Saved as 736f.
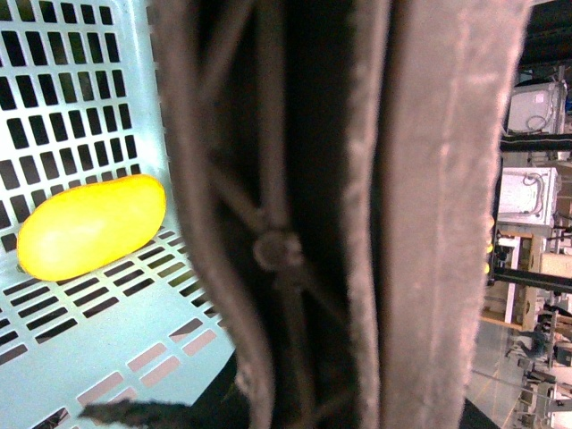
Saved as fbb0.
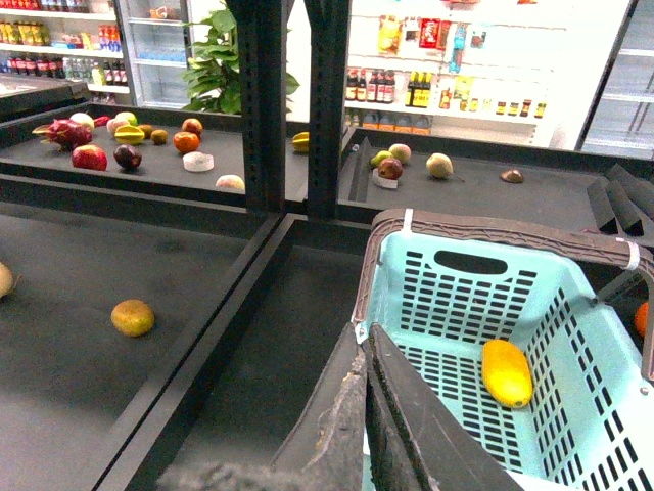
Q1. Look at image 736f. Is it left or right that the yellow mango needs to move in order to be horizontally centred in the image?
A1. right

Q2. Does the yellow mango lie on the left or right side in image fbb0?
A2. right

